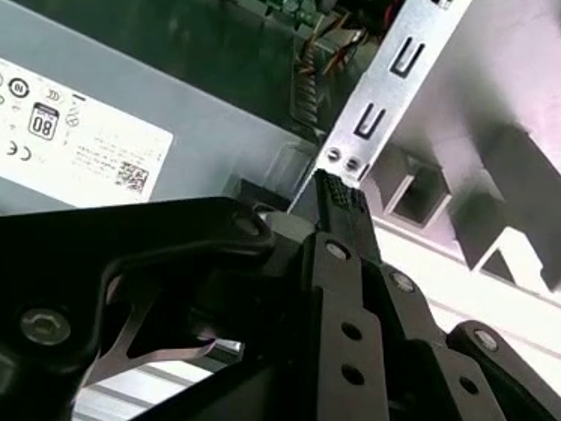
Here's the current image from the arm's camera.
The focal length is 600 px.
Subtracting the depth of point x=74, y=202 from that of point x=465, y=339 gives -10.4 centimeters.
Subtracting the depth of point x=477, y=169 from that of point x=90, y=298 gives -29.3 centimeters.
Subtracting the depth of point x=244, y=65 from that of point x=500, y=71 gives 10.2 centimeters.
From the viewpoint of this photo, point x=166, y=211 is 11.0 centimeters away.
